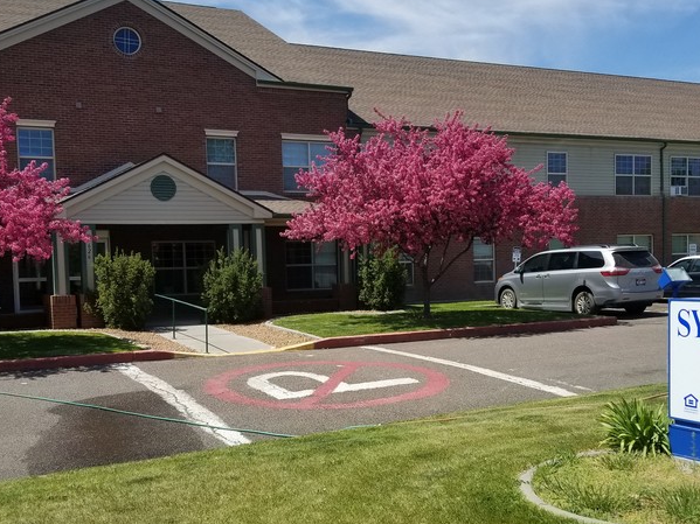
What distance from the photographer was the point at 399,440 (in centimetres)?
712

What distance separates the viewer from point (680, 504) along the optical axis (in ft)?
15.7

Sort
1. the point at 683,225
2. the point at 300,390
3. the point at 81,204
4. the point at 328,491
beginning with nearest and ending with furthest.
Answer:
the point at 328,491
the point at 300,390
the point at 81,204
the point at 683,225

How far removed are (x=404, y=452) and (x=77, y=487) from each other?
2662mm

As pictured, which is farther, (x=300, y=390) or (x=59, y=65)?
(x=59, y=65)

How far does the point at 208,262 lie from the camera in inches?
936

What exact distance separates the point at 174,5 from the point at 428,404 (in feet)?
75.6

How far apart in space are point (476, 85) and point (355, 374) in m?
22.4

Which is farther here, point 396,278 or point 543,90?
point 543,90

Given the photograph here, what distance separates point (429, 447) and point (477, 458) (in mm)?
575

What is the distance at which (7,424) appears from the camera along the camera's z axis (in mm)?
9004

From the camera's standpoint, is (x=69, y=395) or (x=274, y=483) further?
(x=69, y=395)

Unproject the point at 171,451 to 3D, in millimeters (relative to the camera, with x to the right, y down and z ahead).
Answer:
(-1745, 1850, 7630)

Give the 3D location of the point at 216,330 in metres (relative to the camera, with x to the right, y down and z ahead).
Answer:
(-3.15, 1.64, 18.59)

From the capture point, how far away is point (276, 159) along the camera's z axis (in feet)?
78.3

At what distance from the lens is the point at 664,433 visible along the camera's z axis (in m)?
6.31

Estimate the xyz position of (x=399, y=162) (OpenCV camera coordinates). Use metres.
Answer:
(1.12, -2.26, 17.99)

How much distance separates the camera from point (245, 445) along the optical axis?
7626 mm

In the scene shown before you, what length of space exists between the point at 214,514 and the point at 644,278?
16.1 m

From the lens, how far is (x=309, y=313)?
22379 mm

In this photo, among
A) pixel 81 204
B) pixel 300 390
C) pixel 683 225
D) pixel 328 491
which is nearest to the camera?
pixel 328 491

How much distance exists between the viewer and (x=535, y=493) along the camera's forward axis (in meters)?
5.30

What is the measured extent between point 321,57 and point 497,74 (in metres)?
8.22
